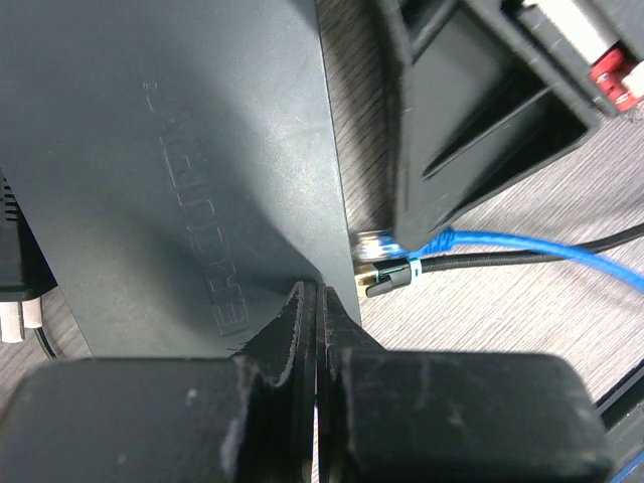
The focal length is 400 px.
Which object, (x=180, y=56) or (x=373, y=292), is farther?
(x=373, y=292)

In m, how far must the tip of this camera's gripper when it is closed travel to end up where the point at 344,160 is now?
0.057

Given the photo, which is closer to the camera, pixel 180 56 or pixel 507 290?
pixel 180 56

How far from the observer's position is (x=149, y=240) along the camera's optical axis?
0.424 feet

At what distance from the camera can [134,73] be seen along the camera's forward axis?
0.368ft

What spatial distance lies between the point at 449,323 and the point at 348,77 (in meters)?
0.138

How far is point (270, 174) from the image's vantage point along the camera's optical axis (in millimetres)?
132

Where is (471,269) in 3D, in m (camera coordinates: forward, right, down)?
(0.206, 0.078, 0.013)

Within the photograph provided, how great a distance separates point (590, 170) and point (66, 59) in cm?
23.5

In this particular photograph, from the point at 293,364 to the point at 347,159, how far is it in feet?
0.359

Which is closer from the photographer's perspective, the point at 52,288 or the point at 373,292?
the point at 52,288

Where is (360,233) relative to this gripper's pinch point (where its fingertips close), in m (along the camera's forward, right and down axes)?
(0.029, 0.020, -0.023)

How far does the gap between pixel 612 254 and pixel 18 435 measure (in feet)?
0.938

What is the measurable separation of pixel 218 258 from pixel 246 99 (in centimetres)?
5.4

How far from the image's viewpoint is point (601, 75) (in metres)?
0.107

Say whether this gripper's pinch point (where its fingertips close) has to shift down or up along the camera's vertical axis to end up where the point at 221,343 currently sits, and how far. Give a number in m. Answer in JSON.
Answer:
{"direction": "down", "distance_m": 0.019}

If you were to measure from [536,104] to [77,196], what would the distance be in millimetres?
149

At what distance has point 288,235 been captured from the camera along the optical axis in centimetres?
14.1

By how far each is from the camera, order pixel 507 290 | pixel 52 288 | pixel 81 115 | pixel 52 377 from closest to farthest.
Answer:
pixel 52 377 < pixel 81 115 < pixel 52 288 < pixel 507 290

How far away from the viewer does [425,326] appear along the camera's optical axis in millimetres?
211

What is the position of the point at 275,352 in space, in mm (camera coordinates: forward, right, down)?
(82, -10, 23)

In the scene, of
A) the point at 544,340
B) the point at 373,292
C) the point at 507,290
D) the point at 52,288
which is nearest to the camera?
the point at 52,288

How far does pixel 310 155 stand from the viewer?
0.440ft

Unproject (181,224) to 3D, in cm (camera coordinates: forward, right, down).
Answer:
(13.0, -4.7, -0.6)

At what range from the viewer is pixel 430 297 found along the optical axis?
20.5 cm

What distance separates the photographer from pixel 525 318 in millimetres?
233

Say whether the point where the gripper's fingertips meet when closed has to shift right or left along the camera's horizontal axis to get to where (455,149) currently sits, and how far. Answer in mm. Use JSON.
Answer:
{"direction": "right", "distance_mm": 49}
